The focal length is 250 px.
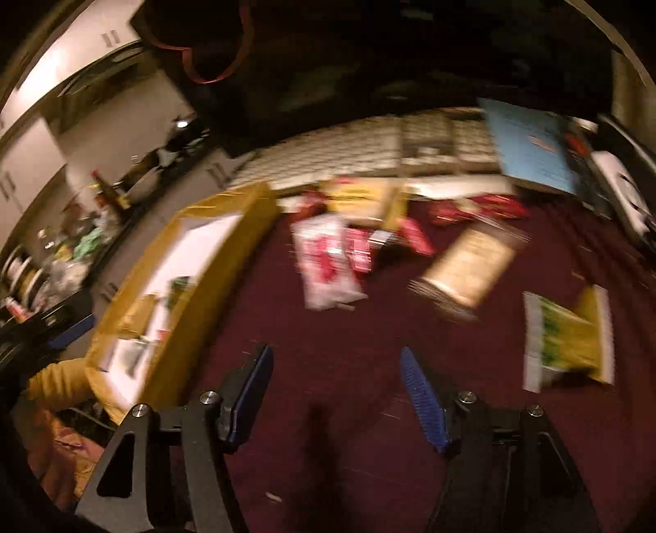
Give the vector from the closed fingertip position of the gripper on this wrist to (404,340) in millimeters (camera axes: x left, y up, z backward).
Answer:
(-44, -1, -25)

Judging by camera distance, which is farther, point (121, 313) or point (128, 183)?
point (128, 183)

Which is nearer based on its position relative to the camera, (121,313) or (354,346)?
(354,346)

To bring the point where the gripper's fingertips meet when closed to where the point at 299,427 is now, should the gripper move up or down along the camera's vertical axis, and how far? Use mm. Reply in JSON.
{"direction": "down", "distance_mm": 55}

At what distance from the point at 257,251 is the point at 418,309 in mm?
192

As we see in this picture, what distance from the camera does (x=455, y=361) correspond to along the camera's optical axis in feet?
0.437

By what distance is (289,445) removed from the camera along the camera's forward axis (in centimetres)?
13.3

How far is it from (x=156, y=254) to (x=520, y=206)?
0.505 metres

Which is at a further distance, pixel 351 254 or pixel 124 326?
pixel 124 326

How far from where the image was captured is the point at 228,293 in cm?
24.1

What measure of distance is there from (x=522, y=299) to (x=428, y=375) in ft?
0.352

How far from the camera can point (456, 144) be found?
0.238m

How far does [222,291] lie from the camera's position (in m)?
0.230

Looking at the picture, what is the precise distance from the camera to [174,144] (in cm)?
107.7

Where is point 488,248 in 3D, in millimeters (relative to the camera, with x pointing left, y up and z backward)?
(-115, 25, -162)

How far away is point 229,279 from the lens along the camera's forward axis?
23.8 cm

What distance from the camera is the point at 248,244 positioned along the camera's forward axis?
0.260 metres

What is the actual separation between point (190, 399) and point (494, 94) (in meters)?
0.502

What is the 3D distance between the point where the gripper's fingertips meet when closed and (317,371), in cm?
4.2

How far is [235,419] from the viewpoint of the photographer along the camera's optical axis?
6.6 centimetres

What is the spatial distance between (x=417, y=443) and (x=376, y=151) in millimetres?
300

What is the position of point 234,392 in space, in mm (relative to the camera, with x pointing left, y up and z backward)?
(34, -38, -76)

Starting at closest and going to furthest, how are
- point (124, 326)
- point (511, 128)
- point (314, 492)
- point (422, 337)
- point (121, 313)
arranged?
point (314, 492) < point (422, 337) < point (511, 128) < point (124, 326) < point (121, 313)

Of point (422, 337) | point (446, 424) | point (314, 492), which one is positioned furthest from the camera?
point (422, 337)

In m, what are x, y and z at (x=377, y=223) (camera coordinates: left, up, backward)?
(-0.039, 0.052, -0.220)

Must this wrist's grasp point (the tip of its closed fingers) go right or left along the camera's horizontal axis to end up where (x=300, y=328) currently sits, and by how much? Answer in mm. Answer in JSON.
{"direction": "left", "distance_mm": 26}

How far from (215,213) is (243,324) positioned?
9.80 inches
